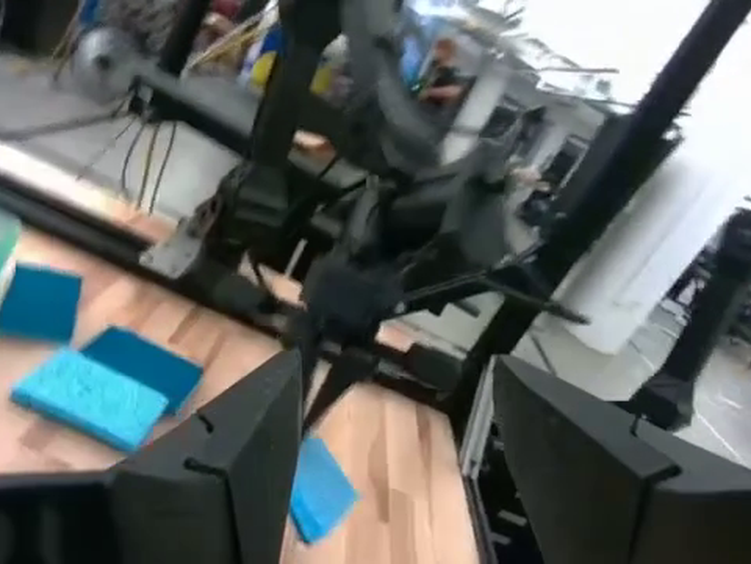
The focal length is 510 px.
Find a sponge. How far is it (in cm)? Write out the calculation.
Location: (74, 390)
Endpoints: (35, 372), (150, 428)
Size in pixels = sqrt((150 - 35)^2 + (428 - 372)^2) = 128 px
True size ≈ 10.4 cm
Depth = focal length * true size / size in pixels = 510 * 10.4 / 128 = 41.4 cm
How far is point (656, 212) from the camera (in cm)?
278.2
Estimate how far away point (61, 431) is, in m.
0.392
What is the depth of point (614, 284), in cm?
290.5
